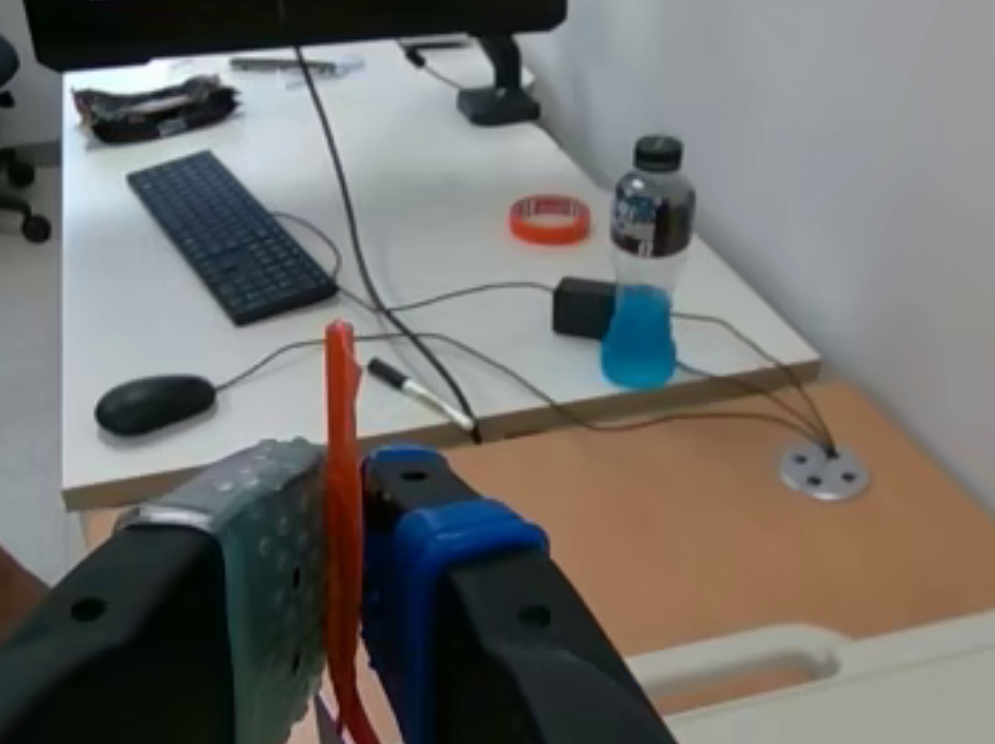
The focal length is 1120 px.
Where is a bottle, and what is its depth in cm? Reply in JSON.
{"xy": [654, 198], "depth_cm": 91.0}
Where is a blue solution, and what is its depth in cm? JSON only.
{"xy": [642, 346], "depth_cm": 100.9}
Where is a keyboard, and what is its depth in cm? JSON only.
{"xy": [255, 269], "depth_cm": 117.0}
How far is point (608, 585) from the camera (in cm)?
83.2
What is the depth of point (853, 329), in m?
1.023
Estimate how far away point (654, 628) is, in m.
0.797
